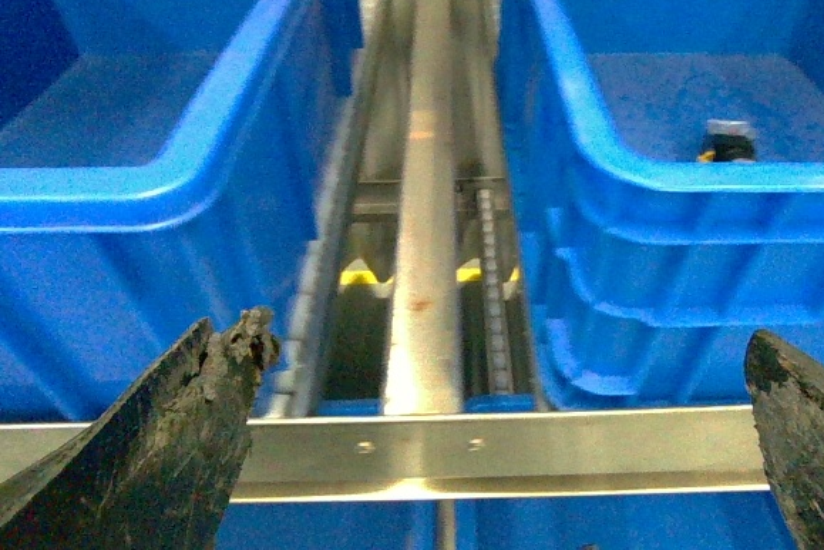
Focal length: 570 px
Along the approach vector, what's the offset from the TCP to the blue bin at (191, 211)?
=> 9.9 centimeters
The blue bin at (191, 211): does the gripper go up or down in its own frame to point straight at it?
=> down
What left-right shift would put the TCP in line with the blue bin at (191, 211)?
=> 10.2 centimeters to the left
